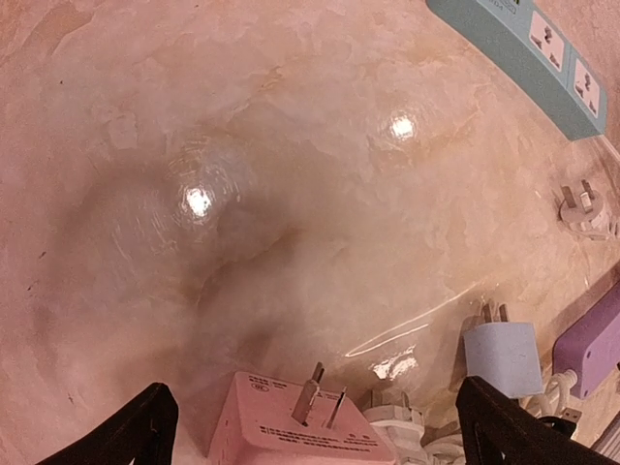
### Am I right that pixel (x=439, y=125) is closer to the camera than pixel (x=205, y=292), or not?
no

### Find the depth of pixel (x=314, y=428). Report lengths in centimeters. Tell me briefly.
Maybe 11.4 cm.

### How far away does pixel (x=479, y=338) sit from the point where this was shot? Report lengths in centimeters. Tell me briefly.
It's about 16.3 cm away.

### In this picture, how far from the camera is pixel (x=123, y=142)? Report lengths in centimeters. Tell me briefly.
Maybe 13.4 cm.

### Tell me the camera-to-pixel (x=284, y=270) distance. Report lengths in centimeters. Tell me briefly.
Looks like 15.4 cm.

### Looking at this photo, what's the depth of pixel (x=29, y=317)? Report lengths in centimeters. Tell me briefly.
The depth is 12.3 cm.

